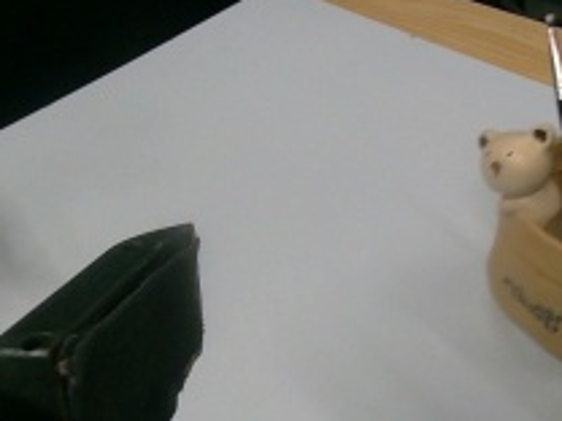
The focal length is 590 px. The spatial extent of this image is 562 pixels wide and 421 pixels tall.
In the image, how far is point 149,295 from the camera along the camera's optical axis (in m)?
0.079

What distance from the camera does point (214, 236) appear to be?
1.225 ft

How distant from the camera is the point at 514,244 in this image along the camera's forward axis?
0.738ft

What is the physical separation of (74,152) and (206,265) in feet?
0.613

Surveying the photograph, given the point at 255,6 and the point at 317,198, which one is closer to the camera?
the point at 317,198

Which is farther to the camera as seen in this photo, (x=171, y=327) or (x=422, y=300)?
(x=422, y=300)

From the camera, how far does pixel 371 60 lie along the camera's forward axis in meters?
0.467

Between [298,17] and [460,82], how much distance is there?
0.197 meters

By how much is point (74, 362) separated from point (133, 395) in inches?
0.49

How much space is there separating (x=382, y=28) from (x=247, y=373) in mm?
330

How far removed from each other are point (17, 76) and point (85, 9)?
13.7 cm

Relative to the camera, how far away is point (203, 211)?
393 millimetres

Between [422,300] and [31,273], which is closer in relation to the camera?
[422,300]

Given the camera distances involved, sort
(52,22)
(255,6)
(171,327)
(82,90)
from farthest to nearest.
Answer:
(52,22)
(255,6)
(82,90)
(171,327)

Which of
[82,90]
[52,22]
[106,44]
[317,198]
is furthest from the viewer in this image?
[106,44]

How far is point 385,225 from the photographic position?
338mm

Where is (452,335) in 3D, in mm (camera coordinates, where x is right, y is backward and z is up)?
(83, -273, -61)

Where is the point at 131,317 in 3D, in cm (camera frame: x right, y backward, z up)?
(-1.8, -7.5, -1.3)

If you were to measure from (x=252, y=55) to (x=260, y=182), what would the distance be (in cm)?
17.0

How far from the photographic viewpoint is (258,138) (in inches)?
17.05

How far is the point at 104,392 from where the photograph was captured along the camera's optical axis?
70 mm

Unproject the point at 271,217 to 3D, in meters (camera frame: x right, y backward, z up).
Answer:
(-0.004, -0.370, -0.004)

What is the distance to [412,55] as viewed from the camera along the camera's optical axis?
1.504ft
